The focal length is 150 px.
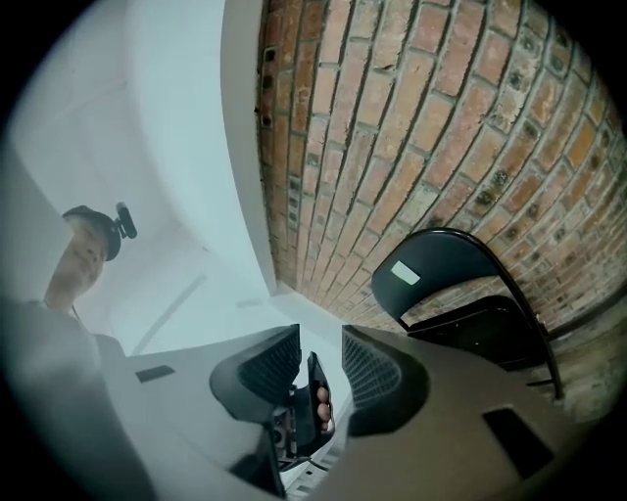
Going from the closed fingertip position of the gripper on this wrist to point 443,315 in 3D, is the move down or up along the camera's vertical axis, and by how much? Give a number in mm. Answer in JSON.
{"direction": "down", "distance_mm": 129}

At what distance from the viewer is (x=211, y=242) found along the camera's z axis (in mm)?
1022

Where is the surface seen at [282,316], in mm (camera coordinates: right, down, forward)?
(-261, 477, 1053)

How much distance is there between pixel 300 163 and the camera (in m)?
0.386

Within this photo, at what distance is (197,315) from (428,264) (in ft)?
5.148

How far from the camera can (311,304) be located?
1098 mm

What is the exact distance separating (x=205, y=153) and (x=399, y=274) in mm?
692

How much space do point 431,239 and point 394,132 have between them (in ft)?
0.788

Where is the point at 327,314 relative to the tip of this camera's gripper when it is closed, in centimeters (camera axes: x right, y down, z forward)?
(8.8, 40.9, 96.0)

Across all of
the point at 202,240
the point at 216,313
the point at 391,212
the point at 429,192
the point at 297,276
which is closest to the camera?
the point at 429,192

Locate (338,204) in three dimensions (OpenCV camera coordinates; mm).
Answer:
(63, -144, 419)

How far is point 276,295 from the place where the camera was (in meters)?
1.125

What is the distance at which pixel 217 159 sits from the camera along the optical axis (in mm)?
325

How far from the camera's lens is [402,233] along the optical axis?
1.197 feet

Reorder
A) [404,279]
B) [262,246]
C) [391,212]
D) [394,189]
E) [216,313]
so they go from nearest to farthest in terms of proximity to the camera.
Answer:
1. [394,189]
2. [391,212]
3. [404,279]
4. [262,246]
5. [216,313]

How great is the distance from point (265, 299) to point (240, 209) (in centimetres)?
86.9

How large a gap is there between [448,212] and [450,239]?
6.5cm

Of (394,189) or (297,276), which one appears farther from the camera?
(297,276)

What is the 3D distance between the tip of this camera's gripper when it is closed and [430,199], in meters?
0.351

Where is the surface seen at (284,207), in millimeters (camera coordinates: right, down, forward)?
(-126, -178, 550)

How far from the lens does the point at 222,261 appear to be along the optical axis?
4.127 feet

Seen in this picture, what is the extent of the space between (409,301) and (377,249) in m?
0.216

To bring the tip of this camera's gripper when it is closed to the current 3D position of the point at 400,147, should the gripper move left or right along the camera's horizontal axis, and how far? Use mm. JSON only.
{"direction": "right", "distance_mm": 176}

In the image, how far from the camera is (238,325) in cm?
101.8

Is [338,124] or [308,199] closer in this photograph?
[338,124]

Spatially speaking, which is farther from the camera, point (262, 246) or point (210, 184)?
point (262, 246)

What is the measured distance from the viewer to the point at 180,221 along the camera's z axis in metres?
1.410
